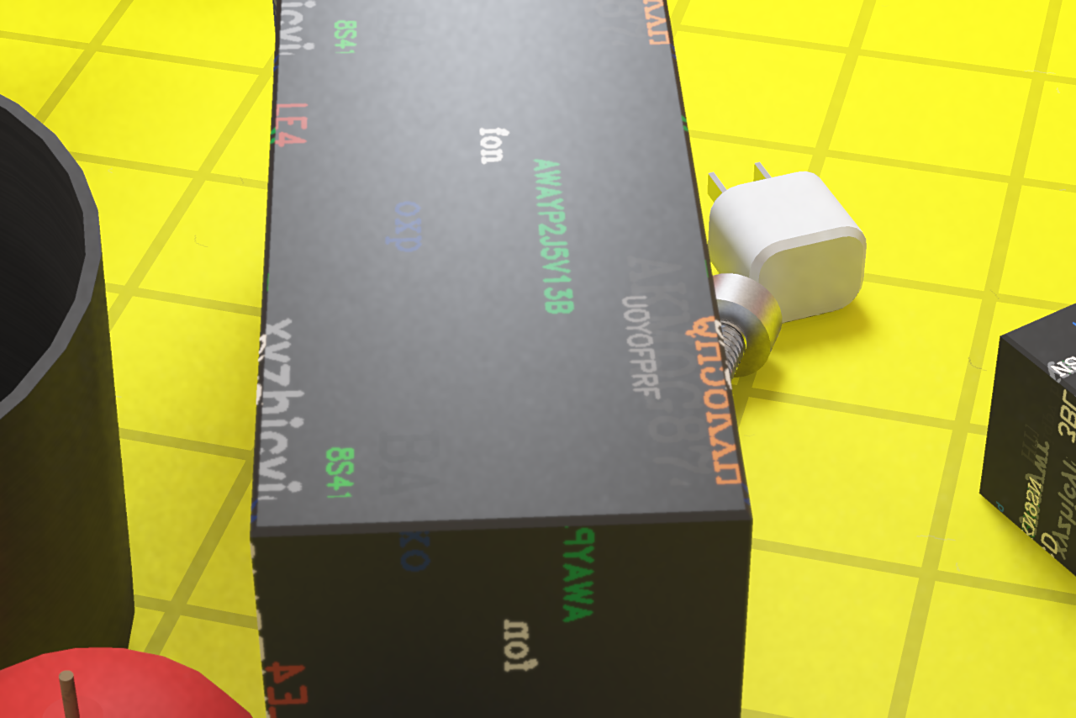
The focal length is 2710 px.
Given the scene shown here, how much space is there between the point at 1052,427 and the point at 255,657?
17.6cm

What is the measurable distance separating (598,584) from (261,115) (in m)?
0.45

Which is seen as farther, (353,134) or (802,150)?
(802,150)

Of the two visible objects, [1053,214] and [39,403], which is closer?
[39,403]

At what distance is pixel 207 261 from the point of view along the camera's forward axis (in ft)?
2.23

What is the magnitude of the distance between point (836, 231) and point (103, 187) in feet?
0.64

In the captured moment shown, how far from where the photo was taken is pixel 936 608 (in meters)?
0.58

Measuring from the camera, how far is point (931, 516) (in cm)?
60.5

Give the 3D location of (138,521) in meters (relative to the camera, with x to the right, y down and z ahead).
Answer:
(-0.089, 0.036, 0.605)

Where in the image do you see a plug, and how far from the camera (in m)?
(788, 240), 0.644 m

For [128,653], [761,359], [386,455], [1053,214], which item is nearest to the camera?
[386,455]

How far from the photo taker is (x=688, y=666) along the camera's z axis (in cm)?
30.5

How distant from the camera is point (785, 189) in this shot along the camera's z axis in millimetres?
660

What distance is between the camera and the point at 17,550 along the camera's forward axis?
0.50 metres

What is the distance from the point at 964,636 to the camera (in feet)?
1.89

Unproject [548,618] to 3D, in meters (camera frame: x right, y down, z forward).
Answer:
(0.001, 0.029, 0.299)

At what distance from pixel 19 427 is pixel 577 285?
0.20 metres

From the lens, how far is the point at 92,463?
1.728 feet
